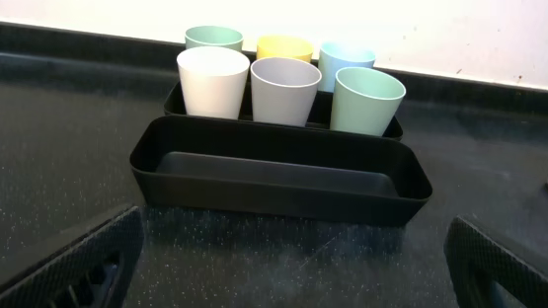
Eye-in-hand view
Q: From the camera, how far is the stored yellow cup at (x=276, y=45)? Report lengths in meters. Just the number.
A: 0.451
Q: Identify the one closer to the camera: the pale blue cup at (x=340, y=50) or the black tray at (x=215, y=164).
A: black tray
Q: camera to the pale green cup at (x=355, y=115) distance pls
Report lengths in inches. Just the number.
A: 13.7
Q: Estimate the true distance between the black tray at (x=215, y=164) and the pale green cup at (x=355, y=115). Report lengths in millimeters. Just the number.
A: 159
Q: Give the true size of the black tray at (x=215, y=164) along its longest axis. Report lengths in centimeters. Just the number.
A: 26.6
